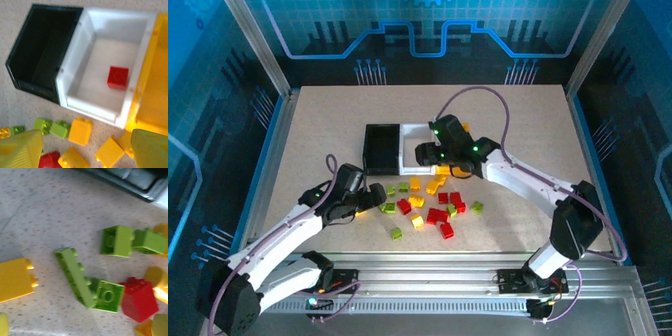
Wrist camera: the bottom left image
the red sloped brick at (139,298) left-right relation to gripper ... right
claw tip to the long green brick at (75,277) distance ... 0.061 metres
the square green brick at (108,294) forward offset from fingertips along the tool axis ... 0.076 metres
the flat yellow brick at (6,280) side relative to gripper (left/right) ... left
